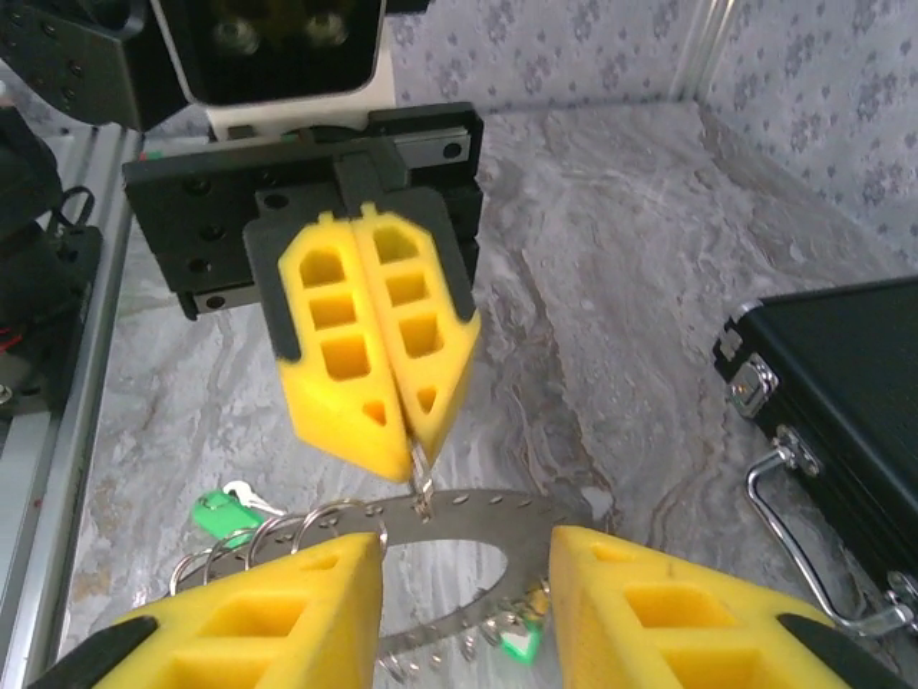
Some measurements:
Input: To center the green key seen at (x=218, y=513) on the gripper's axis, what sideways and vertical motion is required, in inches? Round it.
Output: Left by 5 inches and down by 6 inches
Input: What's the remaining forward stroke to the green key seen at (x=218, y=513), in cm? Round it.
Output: 18 centimetres
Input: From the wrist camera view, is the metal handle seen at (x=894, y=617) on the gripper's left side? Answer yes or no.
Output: No
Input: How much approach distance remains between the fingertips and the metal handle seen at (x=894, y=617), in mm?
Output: 122 millimetres
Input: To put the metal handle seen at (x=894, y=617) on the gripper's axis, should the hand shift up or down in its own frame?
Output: Down
